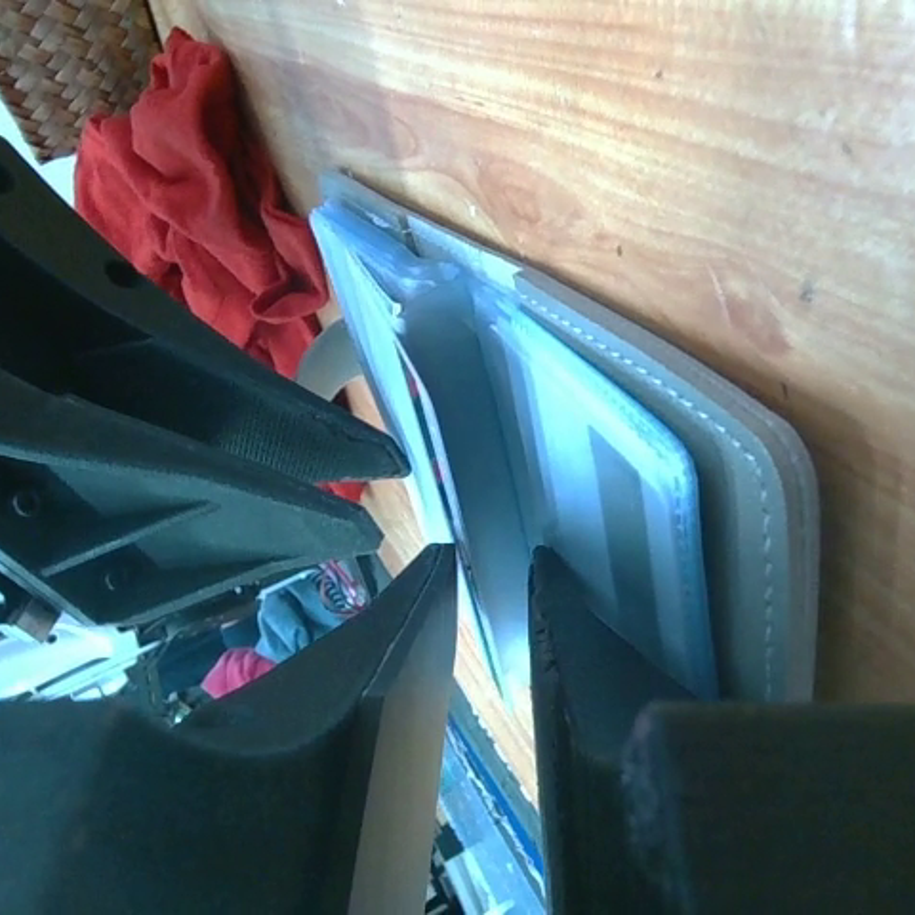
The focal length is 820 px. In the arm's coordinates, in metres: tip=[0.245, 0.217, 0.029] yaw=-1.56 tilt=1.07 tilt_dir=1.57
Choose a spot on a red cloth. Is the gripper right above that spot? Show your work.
Red cloth: pixel (176, 185)
Where the gripper would land: (487, 560)
Error right in the image ~ -0.207 m
Error up in the image ~ -0.028 m (as if seen from straight overhead; perspective puts the point's pixel above the landing spot)
Image right, in the arm's axes = (cos(yaw), sin(yaw)) = (cos(-1.56), sin(-1.56)) = (0.011, -1.000)
Image up, in the arm's axes = (-sin(yaw), cos(yaw)) = (1.000, 0.011)
Move = error right * image right + error up * image up = -0.207 * (0.011, -1.000) + (-0.028) * (1.000, 0.011) = (-0.030, 0.207) m
Target = tip + move = (0.245, 0.217) + (-0.030, 0.207) = (0.215, 0.424) m
Distance to move = sqrt((-0.030)**2 + 0.207**2) = 0.209 m
Lined up (within 0.02 m)? 0.209 >= 0.02, so no
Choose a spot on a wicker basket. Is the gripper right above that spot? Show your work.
Wicker basket: pixel (65, 48)
Where the gripper would land: (487, 560)
Error right in the image ~ -0.367 m
Error up in the image ~ -0.036 m (as if seen from straight overhead; perspective puts the point's pixel above the landing spot)
Image right, in the arm's axes = (cos(yaw), sin(yaw)) = (cos(-1.56), sin(-1.56)) = (0.011, -1.000)
Image up, in the arm's axes = (-sin(yaw), cos(yaw)) = (1.000, 0.011)
Move = error right * image right + error up * image up = -0.367 * (0.011, -1.000) + (-0.036) * (1.000, 0.011) = (-0.040, 0.367) m
Target = tip + move = (0.245, 0.217) + (-0.040, 0.367) = (0.205, 0.584) m
Distance to move = sqrt((-0.040)**2 + 0.367**2) = 0.369 m
Lined up (within 0.02 m)? 0.369 >= 0.02, so no
